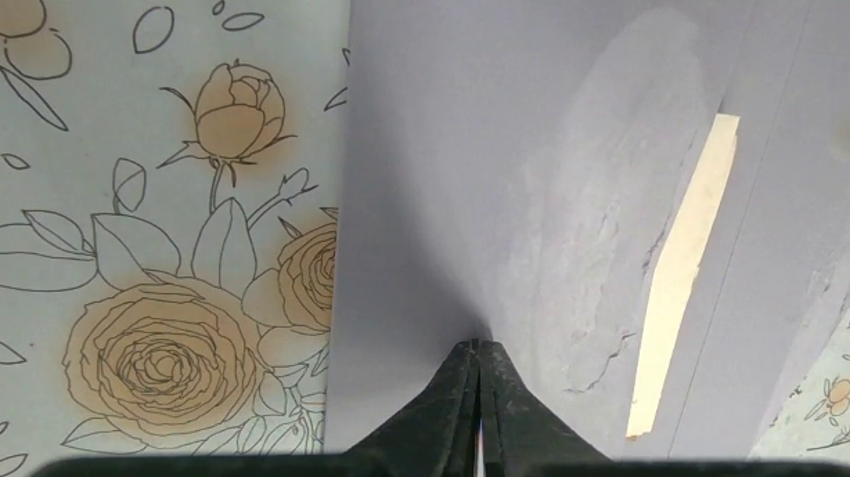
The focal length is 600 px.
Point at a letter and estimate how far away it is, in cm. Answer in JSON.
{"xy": [684, 262], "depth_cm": 16.5}
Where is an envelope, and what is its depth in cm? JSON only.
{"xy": [493, 107], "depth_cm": 13.0}
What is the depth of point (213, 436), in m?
0.139
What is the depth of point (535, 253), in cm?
14.8
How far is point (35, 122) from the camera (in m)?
0.105
